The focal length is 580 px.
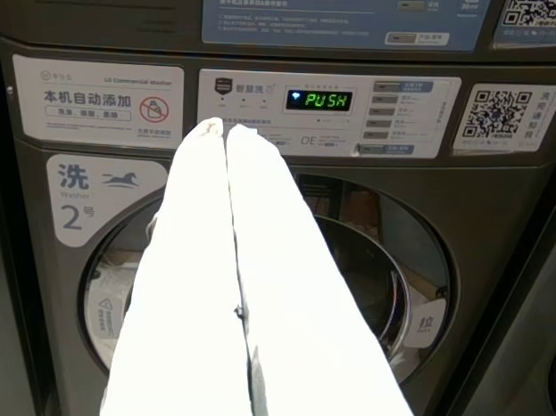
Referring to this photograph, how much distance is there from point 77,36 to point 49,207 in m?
0.24

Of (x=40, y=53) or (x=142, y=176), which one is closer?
(x=40, y=53)

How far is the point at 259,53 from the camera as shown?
0.61 m

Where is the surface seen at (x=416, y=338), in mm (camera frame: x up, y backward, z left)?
(-196, -941, -202)

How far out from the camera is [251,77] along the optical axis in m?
0.62

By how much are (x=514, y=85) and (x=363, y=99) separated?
0.17 metres

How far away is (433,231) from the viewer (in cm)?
80.9

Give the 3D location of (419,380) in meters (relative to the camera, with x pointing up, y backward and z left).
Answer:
(-0.282, -1.024, -0.225)

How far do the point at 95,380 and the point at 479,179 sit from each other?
0.66m

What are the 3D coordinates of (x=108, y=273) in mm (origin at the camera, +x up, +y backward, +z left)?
(-93, -798, 237)

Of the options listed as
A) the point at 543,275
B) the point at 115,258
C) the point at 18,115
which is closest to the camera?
the point at 18,115

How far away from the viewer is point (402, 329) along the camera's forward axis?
0.92 meters

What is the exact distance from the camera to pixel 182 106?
25.13 inches

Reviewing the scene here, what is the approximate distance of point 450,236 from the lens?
818 mm

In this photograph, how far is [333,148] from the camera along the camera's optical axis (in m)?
0.69

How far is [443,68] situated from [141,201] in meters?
0.38

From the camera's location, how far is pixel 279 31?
23.42 inches

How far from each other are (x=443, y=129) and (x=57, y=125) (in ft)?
1.44

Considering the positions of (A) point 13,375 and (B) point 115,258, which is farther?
(A) point 13,375

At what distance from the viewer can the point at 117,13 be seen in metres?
0.56

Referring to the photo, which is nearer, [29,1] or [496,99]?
[29,1]

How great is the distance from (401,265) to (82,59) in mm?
508

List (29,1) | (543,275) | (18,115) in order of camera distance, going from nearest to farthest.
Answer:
(29,1)
(18,115)
(543,275)
